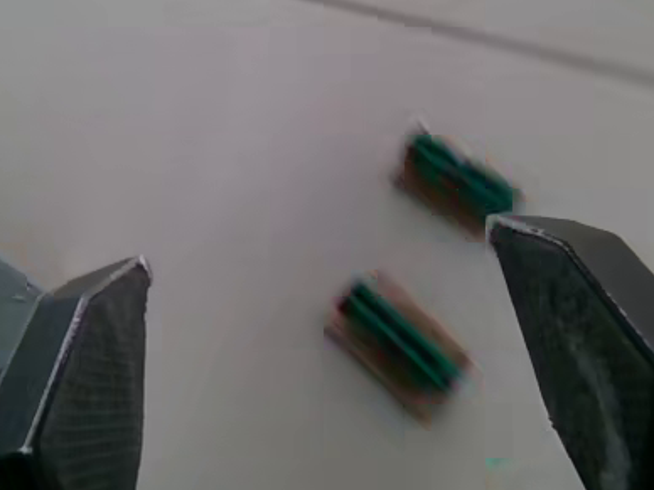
the camera and pixel (309, 337) more than 500 millimetres apart? no
Does the camera see pixel (626, 472) from a shorter distance than pixel (393, 202)? yes
Which one is less deep in the scene, pixel (408, 160) or pixel (108, 472)? pixel (108, 472)
Depth reading at pixel (400, 352)? 225 millimetres
Let me know the depth of pixel (417, 406). 229 millimetres
How far from pixel (417, 406) is pixel (400, 352)? 20 millimetres
